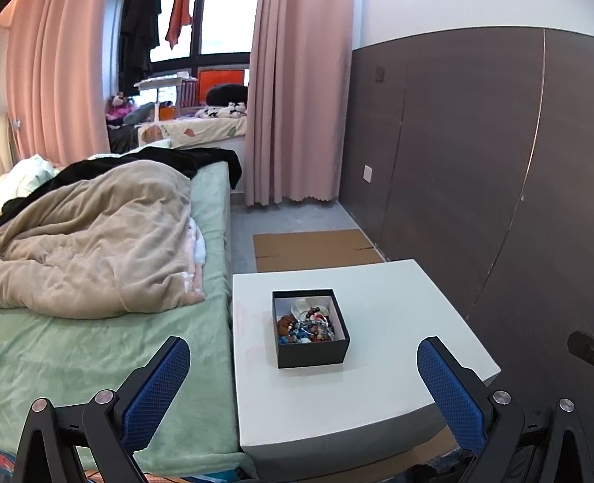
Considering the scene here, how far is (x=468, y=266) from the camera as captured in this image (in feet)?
2.803

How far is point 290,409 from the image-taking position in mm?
325

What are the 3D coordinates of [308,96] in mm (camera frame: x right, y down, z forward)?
(69, -969, 1637)

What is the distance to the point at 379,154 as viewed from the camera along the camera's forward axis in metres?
1.465

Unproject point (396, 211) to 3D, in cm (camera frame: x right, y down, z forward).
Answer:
(51.8, -15.9, 135.2)

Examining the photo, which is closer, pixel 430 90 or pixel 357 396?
pixel 357 396

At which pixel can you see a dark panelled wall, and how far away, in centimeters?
(521, 173), 59.3 centimeters

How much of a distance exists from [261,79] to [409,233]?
1272 mm

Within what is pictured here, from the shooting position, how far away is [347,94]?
1725mm

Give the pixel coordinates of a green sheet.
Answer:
[57, 358]

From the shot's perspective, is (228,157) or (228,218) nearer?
(228,218)

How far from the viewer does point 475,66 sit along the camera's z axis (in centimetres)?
67.0

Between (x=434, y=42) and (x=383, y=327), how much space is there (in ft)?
3.874

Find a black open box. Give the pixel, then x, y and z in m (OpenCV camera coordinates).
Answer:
[309,328], at (0.021, 0.143, 0.433)

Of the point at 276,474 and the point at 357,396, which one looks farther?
the point at 276,474

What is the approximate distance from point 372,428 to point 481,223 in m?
0.790

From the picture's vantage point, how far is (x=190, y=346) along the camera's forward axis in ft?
1.353

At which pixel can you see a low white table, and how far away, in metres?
[388,306], 0.520 metres

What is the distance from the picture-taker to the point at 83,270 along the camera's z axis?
1.451ft

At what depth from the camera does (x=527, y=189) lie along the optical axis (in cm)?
57.9

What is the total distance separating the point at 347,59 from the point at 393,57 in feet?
1.674
